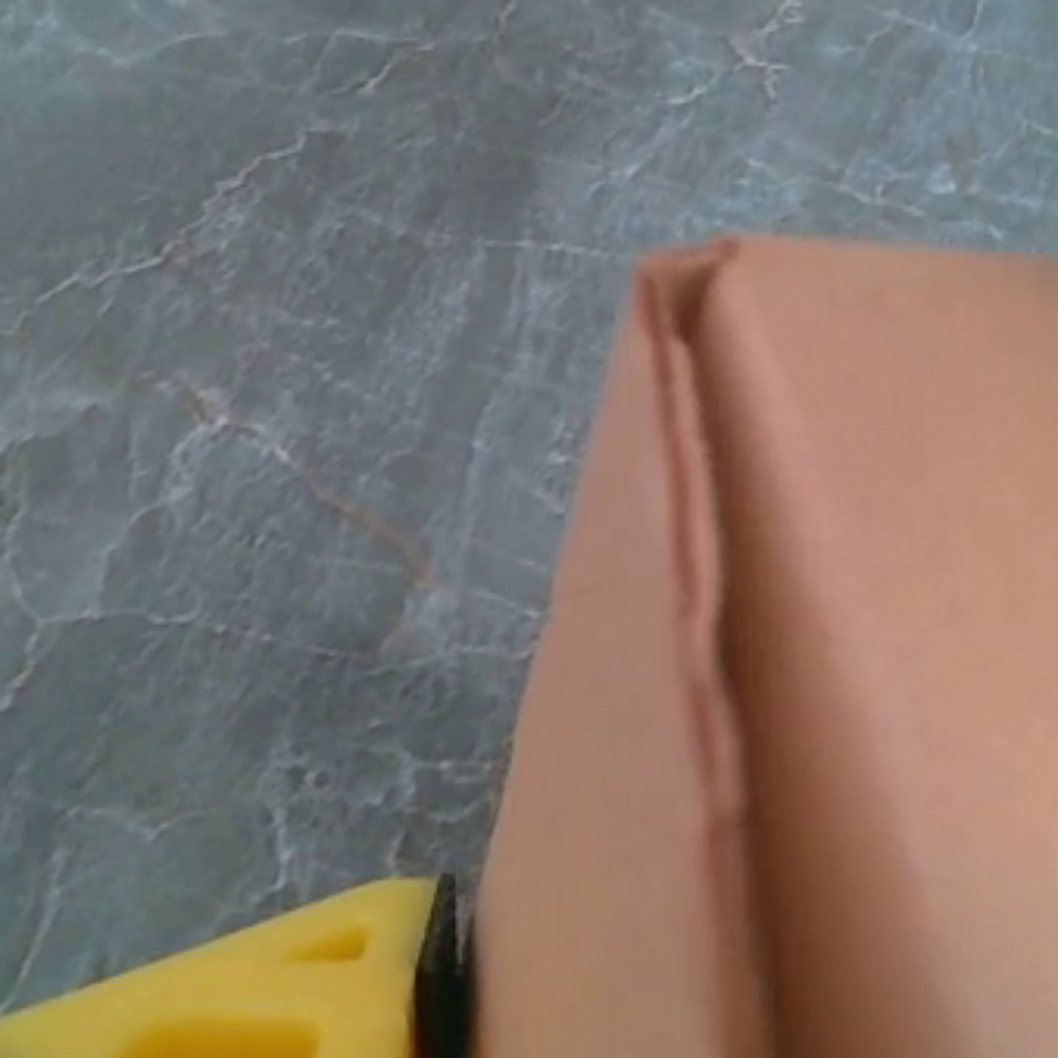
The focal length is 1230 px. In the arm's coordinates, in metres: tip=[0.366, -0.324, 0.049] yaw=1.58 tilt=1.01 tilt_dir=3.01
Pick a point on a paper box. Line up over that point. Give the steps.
Paper box: pixel (1009, 837)
Where the gripper would land: (460, 1003)
Error right in the picture ≈ 0.010 m
Error up in the picture ≈ -0.006 m (measured parallel to the ground, though from here the point appears above the landing spot)
Picture right, in the arm's axes = (cos(yaw), sin(yaw)) = (cos(1.58), sin(1.58)) = (-0.009, 1.000)
Picture up, in the arm's axes = (-sin(yaw), cos(yaw)) = (-1.000, -0.009)
Move = error right · picture right + error up · picture up = 0.010 · (-0.009, 1.000) + (-0.006) · (-1.000, -0.009) = (0.006, 0.010) m
New position = tip + move = (0.366, -0.324) + (0.006, 0.010) = (0.372, -0.314) m
Distance to move = √(0.006² + 0.010²) = 0.012 m
Lined up to begin with (within 0.02 m)? 0.012 < 0.02, so yes
